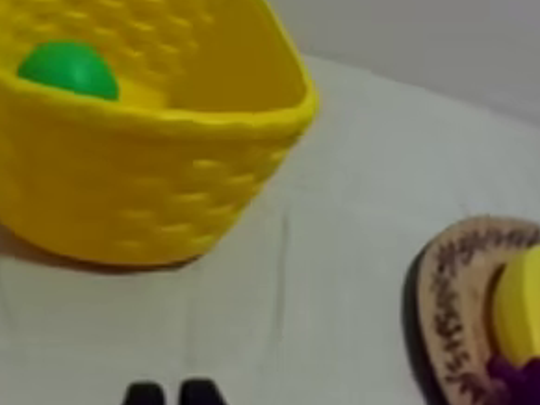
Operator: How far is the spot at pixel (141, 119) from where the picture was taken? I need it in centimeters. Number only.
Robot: 31.2
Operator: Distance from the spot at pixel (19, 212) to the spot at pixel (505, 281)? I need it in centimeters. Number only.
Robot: 32.6
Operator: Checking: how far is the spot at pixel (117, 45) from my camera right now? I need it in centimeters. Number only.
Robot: 52.4
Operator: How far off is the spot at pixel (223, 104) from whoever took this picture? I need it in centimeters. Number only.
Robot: 50.3
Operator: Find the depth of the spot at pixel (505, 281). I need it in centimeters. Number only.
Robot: 48.5
